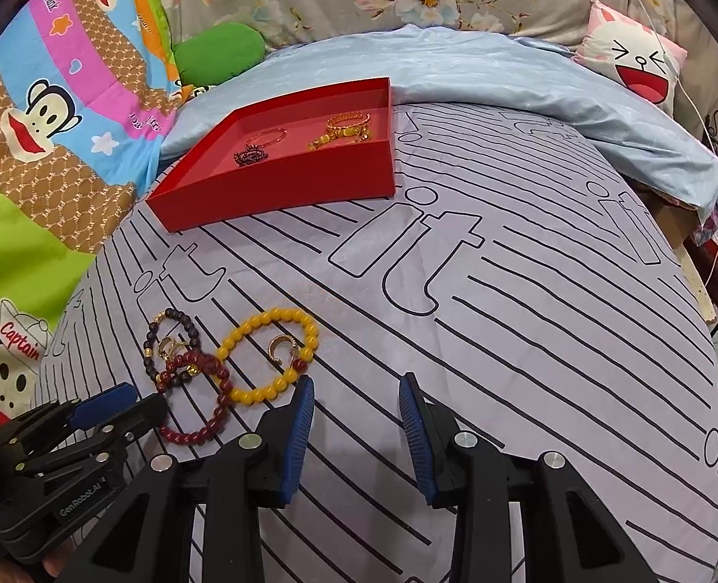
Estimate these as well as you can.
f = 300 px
| depth reading for the spot at (x=166, y=233) | 0.280 metres |
| lens-to-spot at (x=519, y=538) distance | 0.084 metres |
| point-to-point distance the spot at (x=519, y=538)–the spot at (x=131, y=157) | 0.703 metres |
| the spot at (x=199, y=427) depth from viewpoint | 0.144 metres |
| camera-nearest of the spot at (x=131, y=157) and the spot at (x=577, y=382) | The spot at (x=577, y=382) |
| the spot at (x=166, y=233) to the spot at (x=322, y=359) straight line | 0.249 metres |
| point-to-point distance the spot at (x=577, y=382)–the spot at (x=319, y=387) | 0.137 metres |
| viewer distance to the spot at (x=319, y=387) | 0.150 metres |
